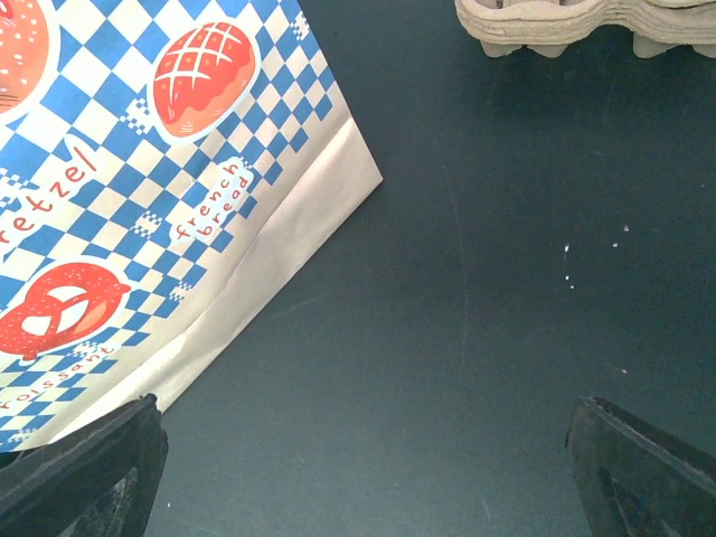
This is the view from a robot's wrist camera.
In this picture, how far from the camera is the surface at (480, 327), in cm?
29.8 centimetres

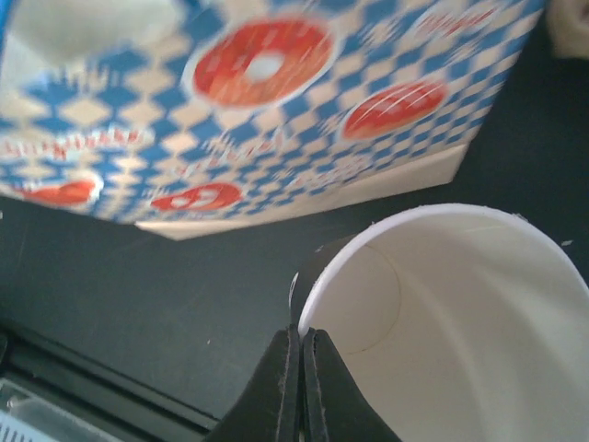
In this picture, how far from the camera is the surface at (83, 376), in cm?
38.6 centimetres

